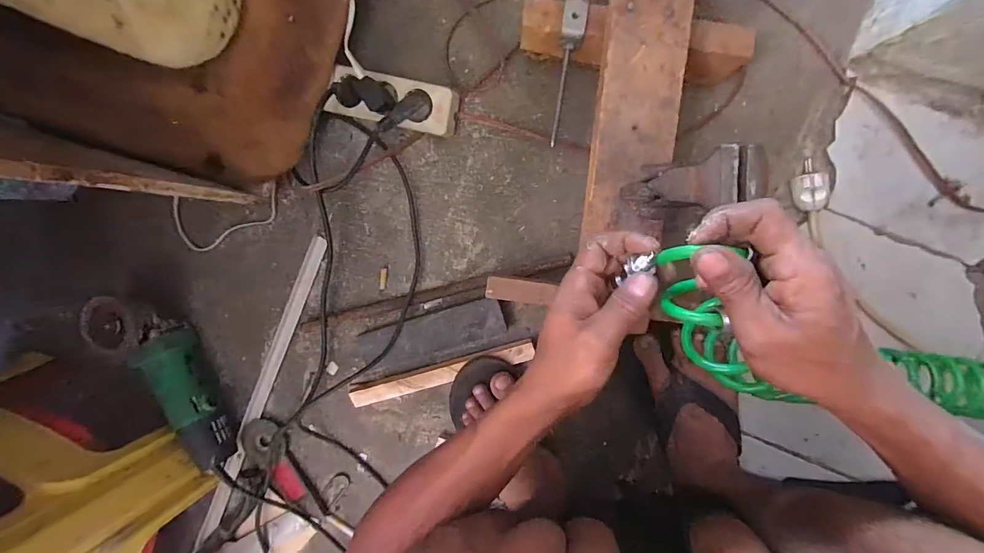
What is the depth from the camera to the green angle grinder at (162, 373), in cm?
56.7
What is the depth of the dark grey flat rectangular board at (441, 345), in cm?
56.5
